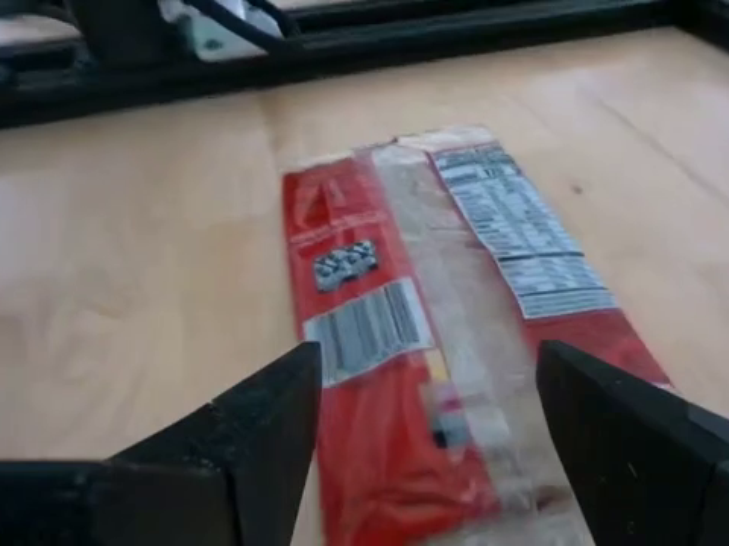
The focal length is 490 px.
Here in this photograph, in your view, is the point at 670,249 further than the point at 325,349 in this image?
Yes

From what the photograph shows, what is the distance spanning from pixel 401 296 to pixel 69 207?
0.158 m

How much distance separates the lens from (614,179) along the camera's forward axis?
217mm

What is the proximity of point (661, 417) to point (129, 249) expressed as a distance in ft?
0.620

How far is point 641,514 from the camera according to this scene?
2.70 inches

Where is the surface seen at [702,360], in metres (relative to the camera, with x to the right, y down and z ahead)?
(0.108, 0.028, 0.151)

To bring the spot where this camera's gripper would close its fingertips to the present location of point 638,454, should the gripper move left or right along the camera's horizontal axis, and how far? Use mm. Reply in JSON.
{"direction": "right", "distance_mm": 25}

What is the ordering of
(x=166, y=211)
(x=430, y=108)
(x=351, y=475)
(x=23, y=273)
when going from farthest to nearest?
1. (x=430, y=108)
2. (x=166, y=211)
3. (x=23, y=273)
4. (x=351, y=475)

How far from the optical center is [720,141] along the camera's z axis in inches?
9.30

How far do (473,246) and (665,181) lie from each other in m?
0.115

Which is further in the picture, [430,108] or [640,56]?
[640,56]

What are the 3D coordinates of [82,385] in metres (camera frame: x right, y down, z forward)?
(-0.087, 0.035, 0.154)

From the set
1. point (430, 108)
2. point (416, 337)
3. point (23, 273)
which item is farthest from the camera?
point (430, 108)

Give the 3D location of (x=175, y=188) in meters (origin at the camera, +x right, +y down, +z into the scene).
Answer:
(-0.085, -0.038, 0.223)

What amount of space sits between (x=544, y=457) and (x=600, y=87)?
238mm

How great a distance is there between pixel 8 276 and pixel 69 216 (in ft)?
0.118

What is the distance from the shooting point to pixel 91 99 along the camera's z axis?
267mm

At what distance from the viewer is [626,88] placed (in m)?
0.275

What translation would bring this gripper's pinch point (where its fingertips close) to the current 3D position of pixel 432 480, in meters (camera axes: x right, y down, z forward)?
(0.002, 0.031, 0.008)

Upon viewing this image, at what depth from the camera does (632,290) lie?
17.2 cm

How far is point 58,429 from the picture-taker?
5.69 inches

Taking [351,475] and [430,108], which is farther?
[430,108]

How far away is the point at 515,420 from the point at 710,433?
0.065 meters

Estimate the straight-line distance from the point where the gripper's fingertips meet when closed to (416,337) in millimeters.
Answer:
34

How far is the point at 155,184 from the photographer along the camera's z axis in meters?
0.226

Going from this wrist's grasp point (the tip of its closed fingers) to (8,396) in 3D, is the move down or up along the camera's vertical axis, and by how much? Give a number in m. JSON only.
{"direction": "down", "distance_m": 0.019}

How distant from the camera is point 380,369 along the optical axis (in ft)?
0.447
